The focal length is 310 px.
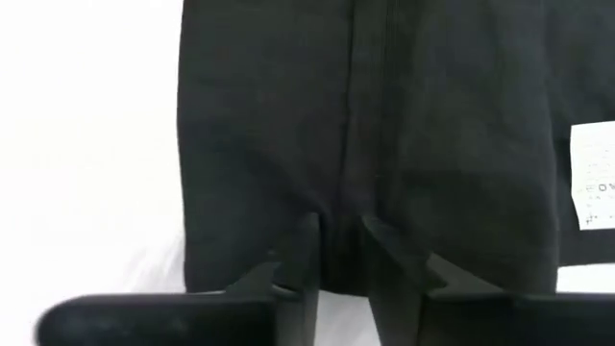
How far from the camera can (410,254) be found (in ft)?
0.253

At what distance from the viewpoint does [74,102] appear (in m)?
0.119

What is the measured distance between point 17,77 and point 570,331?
0.172 m

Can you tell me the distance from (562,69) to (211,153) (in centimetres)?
15.7

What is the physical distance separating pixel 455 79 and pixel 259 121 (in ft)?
0.276

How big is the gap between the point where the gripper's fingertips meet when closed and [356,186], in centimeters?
2.2

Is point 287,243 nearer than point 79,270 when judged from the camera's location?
Yes

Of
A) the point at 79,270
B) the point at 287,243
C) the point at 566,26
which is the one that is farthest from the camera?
the point at 566,26

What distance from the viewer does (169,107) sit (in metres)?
0.127

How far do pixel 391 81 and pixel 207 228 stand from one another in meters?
0.096

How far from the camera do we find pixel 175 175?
4.81 inches

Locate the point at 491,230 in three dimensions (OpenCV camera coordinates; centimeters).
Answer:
(7.3, 2.2, 12.4)

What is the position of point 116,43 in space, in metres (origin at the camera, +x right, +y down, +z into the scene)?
(-0.077, -0.053, 0.125)

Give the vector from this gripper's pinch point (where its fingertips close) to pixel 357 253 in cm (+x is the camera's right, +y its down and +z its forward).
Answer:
(0.8, 1.1, 0.9)

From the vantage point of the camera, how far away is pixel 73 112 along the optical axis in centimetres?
11.8

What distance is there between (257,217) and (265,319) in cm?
8.5

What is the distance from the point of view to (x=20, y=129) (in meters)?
0.114

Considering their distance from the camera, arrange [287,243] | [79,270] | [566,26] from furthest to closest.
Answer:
[566,26] → [79,270] → [287,243]

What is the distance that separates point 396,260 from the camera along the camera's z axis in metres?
0.074

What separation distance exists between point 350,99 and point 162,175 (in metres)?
0.081

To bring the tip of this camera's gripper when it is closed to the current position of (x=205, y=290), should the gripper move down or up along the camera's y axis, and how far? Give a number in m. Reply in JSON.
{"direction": "down", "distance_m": 0.023}

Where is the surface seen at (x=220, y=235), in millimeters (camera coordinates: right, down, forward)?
(-33, 23, 118)

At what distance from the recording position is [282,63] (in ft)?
0.435

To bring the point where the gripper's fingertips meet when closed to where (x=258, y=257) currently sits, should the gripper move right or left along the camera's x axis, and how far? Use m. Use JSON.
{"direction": "left", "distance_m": 0.028}

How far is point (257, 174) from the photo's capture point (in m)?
0.123

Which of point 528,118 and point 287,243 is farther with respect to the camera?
point 528,118
